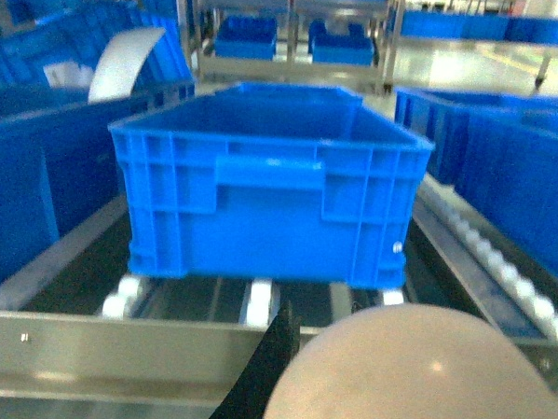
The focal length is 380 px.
Along the viewing direction, how far away is the beige glossy plastic dustpan-shaped tray @ (x=417, y=374)?
71 mm
I'd like the distance from the camera to the point at (x=459, y=171).
760 mm
How far into the scene is the point at (x=60, y=251), counting from the camera?
430 mm
What depth would a depth sensor at the camera report for the point at (x=474, y=301)?
389 mm
How far would I have to move to get from the point at (x=144, y=305) to the beige glossy plastic dustpan-shaped tray @ (x=417, y=374) in a straight line?
405 mm
Along the viewing direction, how far away is the point at (x=425, y=103)?
887 mm
